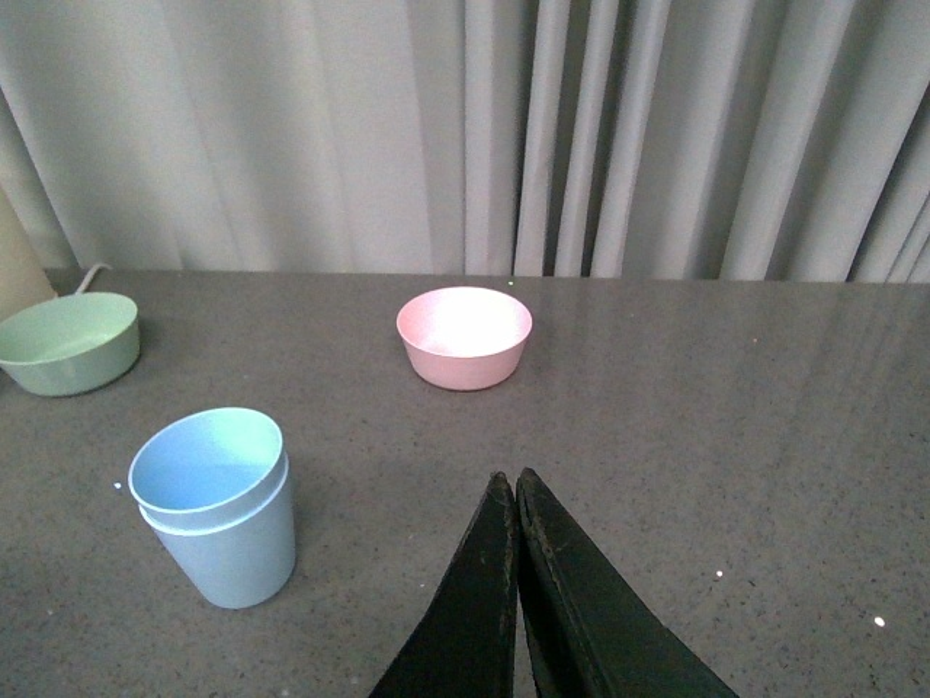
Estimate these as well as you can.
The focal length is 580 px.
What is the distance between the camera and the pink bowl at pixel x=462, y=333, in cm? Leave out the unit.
56.9
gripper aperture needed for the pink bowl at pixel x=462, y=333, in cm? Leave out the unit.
11.1
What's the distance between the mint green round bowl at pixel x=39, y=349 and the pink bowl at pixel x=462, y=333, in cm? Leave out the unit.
40.5
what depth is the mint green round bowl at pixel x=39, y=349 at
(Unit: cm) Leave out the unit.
54.8
